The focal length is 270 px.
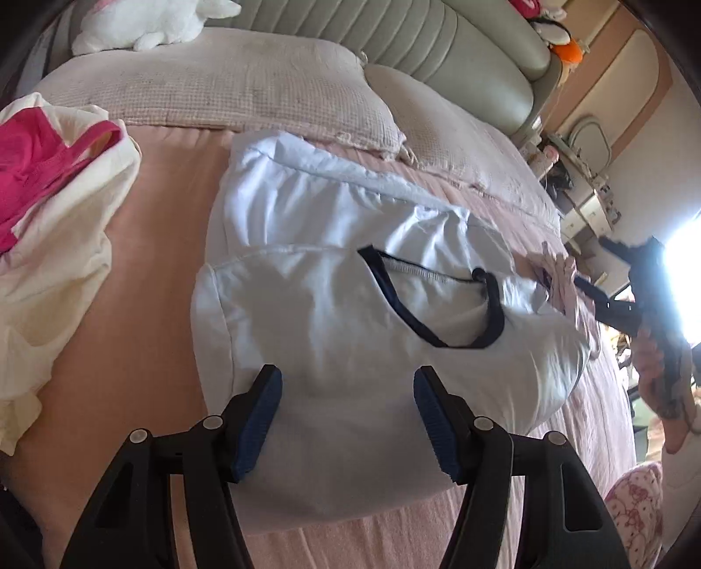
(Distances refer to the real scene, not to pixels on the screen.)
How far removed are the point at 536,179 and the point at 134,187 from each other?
0.957m

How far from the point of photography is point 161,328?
0.126 metres

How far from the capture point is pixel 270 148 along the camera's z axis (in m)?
0.206

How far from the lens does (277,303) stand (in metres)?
0.147

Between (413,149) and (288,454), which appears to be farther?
(413,149)

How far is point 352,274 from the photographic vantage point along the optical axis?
178 millimetres

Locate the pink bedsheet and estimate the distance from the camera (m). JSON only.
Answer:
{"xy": [153, 350], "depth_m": 0.118}

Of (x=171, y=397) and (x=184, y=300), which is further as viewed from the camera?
(x=184, y=300)

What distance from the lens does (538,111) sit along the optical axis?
2.108ft

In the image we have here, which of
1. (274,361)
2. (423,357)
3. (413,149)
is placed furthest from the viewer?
(413,149)

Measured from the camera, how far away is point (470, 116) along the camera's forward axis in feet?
2.003

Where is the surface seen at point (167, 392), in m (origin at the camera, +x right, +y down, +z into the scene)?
(-0.094, 0.049, 0.111)

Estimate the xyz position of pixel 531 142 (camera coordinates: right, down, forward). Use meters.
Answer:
(0.749, -0.636, 0.768)

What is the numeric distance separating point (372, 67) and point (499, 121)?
1.730ft

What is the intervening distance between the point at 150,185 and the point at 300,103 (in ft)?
0.634

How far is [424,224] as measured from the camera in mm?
260

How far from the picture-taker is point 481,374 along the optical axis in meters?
0.164

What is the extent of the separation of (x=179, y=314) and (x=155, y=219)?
0.084m
